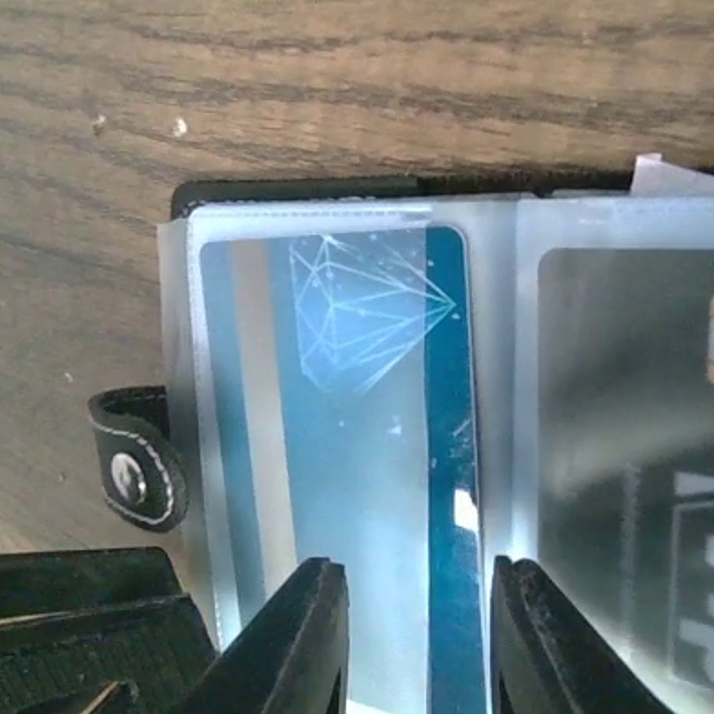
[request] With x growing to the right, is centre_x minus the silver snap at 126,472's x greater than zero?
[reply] Yes.
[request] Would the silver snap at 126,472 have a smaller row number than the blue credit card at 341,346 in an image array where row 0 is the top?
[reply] No.
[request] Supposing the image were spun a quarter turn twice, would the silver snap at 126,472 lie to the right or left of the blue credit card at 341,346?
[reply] Right.
